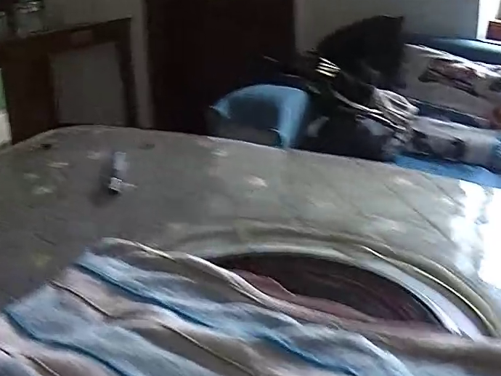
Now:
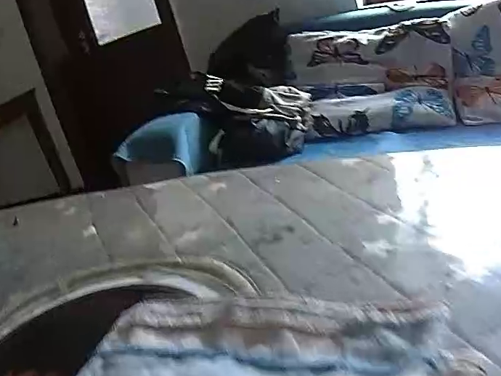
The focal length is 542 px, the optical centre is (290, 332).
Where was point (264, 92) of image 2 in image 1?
[374, 91]
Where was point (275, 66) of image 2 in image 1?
[386, 70]
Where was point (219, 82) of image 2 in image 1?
[335, 69]
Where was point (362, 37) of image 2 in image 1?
[479, 69]
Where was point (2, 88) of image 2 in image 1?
[99, 8]
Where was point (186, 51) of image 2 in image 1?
[296, 27]
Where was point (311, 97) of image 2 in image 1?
[417, 111]
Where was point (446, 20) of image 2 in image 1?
out of view
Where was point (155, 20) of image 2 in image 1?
out of view
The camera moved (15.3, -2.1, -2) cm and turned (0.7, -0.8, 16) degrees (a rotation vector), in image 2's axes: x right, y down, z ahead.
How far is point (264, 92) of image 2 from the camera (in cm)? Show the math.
Same point in image 1: (374, 91)
Lens distortion: too large to triangulate
Estimated depth ≈ 156.4 cm
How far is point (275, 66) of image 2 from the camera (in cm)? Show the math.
Same point in image 1: (386, 70)
Lens distortion: too large to triangulate
Estimated depth ≈ 181.4 cm
